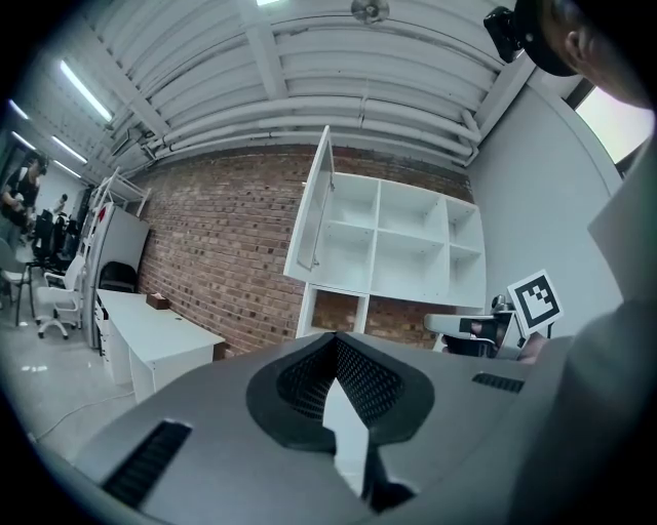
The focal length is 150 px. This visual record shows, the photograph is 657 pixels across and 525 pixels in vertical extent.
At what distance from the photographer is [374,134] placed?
1.114 m

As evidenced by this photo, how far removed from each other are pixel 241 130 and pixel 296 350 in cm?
189.0

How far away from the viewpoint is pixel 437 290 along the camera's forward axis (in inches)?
29.06

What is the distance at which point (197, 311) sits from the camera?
1002 millimetres

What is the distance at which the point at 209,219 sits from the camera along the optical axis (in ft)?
3.853

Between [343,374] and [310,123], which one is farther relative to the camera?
[310,123]

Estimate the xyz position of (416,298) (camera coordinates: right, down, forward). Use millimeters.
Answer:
(422, 194, 691)

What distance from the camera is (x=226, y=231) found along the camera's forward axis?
113.9 centimetres

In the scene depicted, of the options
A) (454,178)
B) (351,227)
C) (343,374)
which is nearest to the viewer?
(343,374)

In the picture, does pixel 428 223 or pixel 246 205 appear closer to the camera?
pixel 428 223

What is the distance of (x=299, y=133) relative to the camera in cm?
116.6

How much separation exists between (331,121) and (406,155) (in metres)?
0.771

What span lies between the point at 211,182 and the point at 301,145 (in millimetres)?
999

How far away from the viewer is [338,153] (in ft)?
4.175

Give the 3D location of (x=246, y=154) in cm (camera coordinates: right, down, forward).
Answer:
(-88.3, -111.8, 133.7)

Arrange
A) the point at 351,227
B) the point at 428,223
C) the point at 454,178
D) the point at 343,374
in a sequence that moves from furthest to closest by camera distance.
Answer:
the point at 454,178, the point at 428,223, the point at 351,227, the point at 343,374

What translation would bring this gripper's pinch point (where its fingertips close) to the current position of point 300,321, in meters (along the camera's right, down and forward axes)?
(-0.147, 0.234, 0.570)

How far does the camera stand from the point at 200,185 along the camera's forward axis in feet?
4.207

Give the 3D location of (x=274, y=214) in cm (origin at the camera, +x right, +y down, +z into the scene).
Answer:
(-43.7, -35.2, 115.1)

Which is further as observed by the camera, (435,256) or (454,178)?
(454,178)

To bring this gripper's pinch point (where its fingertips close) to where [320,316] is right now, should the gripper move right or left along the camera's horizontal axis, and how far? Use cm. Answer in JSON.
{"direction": "left", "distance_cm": 7.0}

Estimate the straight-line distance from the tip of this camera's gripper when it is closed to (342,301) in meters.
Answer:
0.906

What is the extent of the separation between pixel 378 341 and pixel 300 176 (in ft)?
4.588

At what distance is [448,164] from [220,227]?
7.470 feet

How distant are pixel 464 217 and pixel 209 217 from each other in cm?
208.1

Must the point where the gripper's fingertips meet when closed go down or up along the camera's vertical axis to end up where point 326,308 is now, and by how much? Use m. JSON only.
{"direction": "down", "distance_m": 0.264}

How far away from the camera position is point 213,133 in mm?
1111
